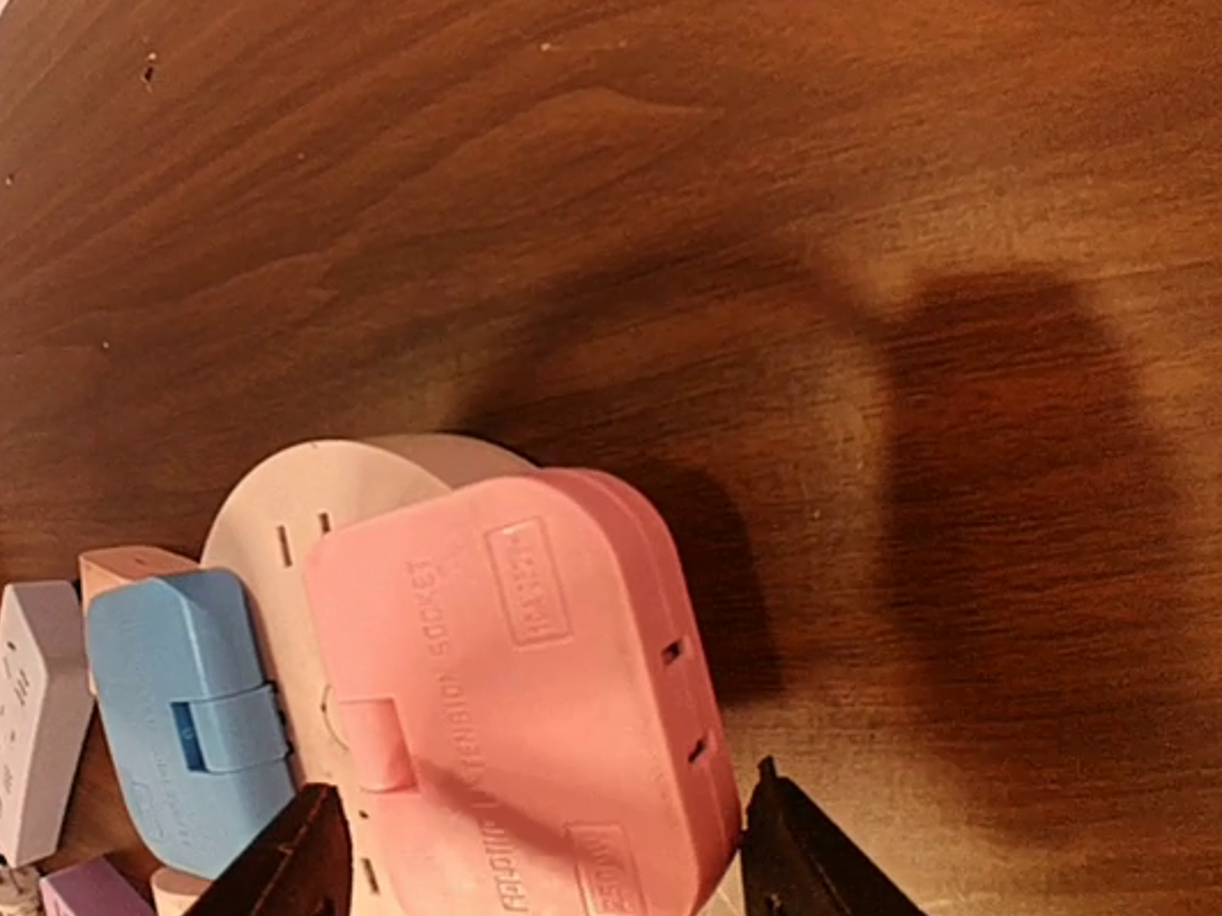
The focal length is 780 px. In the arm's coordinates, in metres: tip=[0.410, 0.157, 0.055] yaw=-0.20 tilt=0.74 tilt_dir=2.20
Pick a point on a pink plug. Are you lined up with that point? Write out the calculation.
Pink plug: at (523, 714)
Spot straight below the gripper: (546, 827)
Error right in the image ~ 0.001 m
Error up in the image ~ 0.017 m
Image right, in the arm's axes = (cos(yaw), sin(yaw)) = (cos(-0.20), sin(-0.20)) = (0.980, -0.199)
Image up, in the arm's axes = (-sin(yaw), cos(yaw)) = (0.199, 0.980)
Move = error right * image right + error up * image up = 0.001 * (0.980, -0.199) + 0.017 * (0.199, 0.980) = (0.004, 0.016) m
Goal = tip + move = (0.410, 0.157) + (0.004, 0.016) = (0.414, 0.173) m
Distance to move = sqrt(0.004**2 + 0.016**2) = 0.016 m
Lined up (within 0.02 m)? 0.016 < 0.02, so yes
